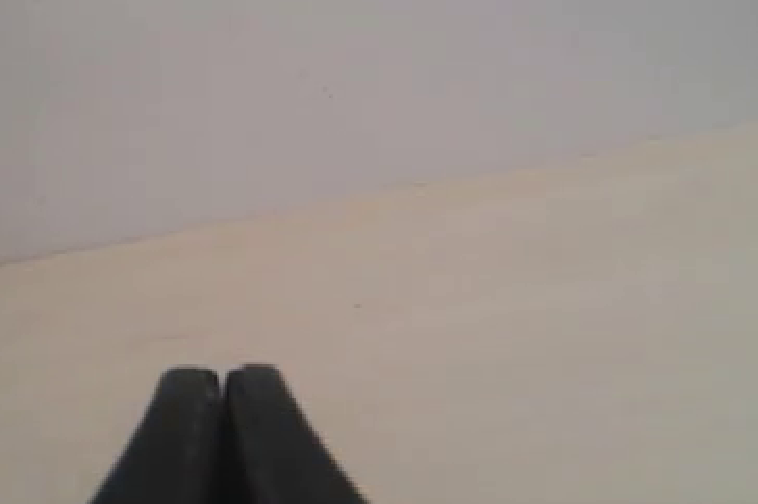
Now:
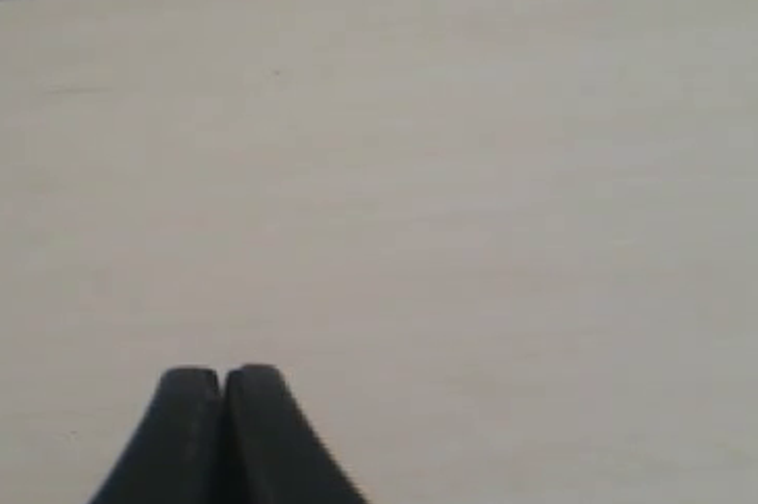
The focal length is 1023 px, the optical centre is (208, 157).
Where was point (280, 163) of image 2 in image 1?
[367, 403]
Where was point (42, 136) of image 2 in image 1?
[139, 386]
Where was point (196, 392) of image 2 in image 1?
on the gripper
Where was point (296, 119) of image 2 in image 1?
[380, 355]
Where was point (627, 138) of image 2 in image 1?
[710, 359]
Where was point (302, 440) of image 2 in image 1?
on the gripper
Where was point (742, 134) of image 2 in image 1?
out of view
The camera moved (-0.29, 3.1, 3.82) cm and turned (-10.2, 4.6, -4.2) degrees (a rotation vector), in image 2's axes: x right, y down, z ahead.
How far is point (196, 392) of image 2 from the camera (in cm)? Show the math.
Match in image 1: it moves with the camera, so can't triangulate
Estimated depth ≈ 10.8 cm
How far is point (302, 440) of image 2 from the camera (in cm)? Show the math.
Match in image 1: it moves with the camera, so can't triangulate
Estimated depth ≈ 9.7 cm
